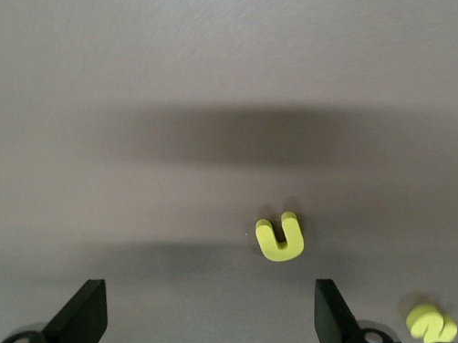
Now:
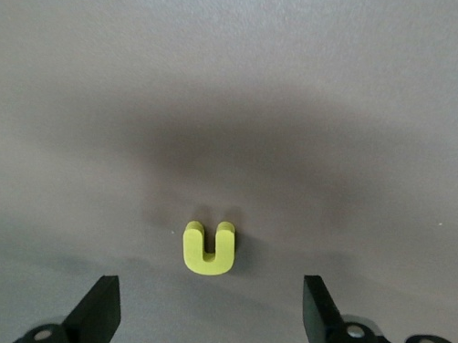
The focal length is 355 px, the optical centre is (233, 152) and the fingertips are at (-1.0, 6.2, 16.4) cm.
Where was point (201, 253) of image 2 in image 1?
[275, 244]
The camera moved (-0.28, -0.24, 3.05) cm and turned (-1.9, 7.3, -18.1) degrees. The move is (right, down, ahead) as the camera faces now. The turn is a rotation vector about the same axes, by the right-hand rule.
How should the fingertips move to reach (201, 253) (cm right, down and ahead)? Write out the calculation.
Same point in image 1: (275, 244)
Lens distortion: small
Corrected for the turn = (275, 244) rotated by (1.9, -7.3, 18.1) degrees = (202, 233)
Shift in y = 233 - 253 = -20 px
Pixels from centre = 233 - 152 = 81 px
Depth = (focal length × move down - pixels from centre × move ahead) / shift = (355 × (-0.24) - 81 × 3.05) / (-20) = (-85.2 - 247.05) / (-20) = -332.25 / (-20) = 16.6 cm
Right of the camera = (x - centre x) × depth / focal length = (201 - 233) × 16.6 / 355 = -1.5 cm
Down from the camera = (y - centre y) × depth / focal length = (253 - 152) × 16.6 / 355 = 4.7 cm
From the fingertips = (right, down, depth) - fingertips = (-1.5, 4.7, 16.6) - (-1.0, 6.2, 16.4) = (-0.5, -1.5, 0.2) cm
Between the fingers? maybe
